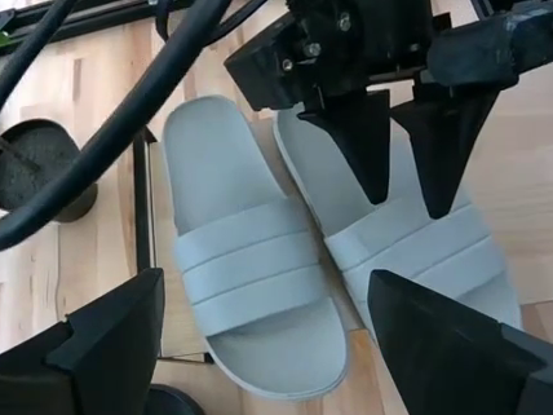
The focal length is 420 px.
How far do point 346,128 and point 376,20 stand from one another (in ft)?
0.223

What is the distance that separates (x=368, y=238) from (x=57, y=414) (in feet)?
0.801

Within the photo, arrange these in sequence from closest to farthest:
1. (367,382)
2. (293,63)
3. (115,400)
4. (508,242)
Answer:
(115,400), (293,63), (508,242), (367,382)

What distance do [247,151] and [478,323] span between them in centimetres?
30.3

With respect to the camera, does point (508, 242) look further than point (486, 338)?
Yes

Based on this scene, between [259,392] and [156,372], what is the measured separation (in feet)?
0.741

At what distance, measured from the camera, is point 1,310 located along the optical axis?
49.8cm

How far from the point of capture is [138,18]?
0.656m

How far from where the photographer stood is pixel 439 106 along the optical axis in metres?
0.209

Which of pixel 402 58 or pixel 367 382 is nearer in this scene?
pixel 402 58

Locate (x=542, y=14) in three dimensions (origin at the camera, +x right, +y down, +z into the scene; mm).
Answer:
(94, -69, 160)

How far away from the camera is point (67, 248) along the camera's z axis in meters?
0.522

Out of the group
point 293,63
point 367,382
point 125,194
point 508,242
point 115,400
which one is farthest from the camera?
point 125,194

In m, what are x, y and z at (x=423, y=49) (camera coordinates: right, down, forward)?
(0.070, -0.076, 0.211)

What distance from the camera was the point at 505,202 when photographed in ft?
1.125

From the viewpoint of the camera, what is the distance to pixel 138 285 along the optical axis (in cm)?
9.0

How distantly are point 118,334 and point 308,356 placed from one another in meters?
0.230

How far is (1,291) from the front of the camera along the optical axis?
0.508 m

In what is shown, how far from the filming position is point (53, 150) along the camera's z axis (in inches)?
18.77

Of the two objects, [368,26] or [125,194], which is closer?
[368,26]

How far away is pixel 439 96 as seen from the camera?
20.9 cm

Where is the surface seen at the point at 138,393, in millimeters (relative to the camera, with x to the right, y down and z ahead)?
(-28, 38, 83)
